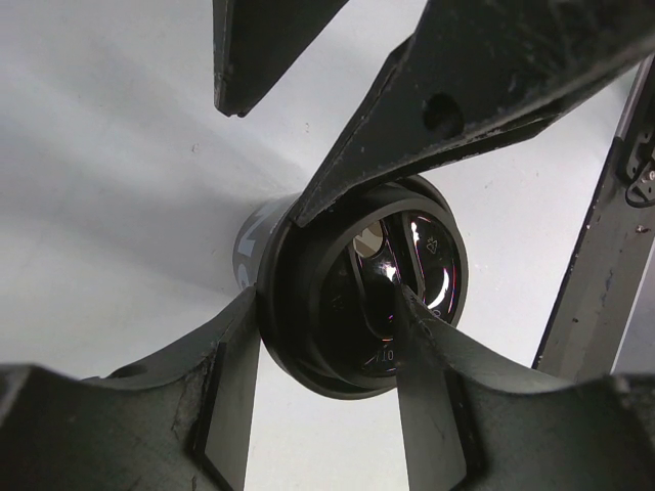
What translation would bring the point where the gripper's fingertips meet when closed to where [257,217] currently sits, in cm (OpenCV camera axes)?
(-3.5, -3.3, 5.3)

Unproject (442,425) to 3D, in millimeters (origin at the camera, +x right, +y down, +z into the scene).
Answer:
(22, 35, 78)

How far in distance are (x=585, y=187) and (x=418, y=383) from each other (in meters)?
0.36

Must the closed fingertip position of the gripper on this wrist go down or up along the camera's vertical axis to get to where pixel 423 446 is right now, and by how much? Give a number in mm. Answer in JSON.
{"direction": "down", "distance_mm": 29}

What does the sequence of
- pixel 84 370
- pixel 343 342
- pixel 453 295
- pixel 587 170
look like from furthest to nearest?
pixel 587 170
pixel 84 370
pixel 453 295
pixel 343 342

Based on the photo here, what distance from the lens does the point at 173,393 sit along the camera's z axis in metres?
0.06

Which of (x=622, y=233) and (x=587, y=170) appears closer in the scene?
(x=587, y=170)

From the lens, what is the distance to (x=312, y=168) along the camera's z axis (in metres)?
0.24

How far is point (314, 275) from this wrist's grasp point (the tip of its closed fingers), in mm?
26

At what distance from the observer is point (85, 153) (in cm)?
18.3

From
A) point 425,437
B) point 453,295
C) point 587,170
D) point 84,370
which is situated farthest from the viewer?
point 587,170

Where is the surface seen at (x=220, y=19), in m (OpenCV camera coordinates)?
(-0.030, -0.062, 0.107)

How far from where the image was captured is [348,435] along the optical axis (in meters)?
0.27

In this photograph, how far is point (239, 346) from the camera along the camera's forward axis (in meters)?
0.10

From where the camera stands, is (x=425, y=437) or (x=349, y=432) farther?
(x=349, y=432)

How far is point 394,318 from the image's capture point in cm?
13.3

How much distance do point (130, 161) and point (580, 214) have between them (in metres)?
0.38

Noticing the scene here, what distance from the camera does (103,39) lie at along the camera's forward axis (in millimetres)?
182

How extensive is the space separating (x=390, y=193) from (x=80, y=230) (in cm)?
14.6

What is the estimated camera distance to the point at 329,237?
127 millimetres

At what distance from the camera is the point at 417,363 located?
9.9 cm

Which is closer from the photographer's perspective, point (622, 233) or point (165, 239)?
point (165, 239)

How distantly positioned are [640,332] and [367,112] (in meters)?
0.51

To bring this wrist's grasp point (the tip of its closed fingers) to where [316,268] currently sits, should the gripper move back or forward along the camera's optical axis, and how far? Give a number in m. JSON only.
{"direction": "back", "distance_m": 0.024}

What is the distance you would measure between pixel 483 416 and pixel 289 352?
0.288 feet

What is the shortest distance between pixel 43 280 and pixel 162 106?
0.323ft

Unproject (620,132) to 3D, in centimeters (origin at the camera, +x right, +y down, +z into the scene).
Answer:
(28.6, -11.5, 39.0)
